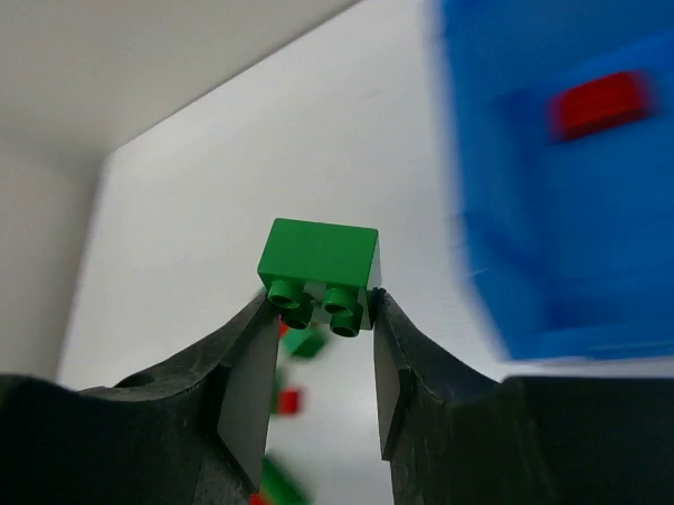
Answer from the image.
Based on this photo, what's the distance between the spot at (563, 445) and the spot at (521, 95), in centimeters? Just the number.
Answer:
37.0
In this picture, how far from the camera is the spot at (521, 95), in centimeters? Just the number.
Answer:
34.7
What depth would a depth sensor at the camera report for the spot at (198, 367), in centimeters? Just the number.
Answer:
8.3
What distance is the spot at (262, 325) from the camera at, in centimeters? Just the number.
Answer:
11.6
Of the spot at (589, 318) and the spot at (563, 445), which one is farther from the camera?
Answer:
spot at (589, 318)
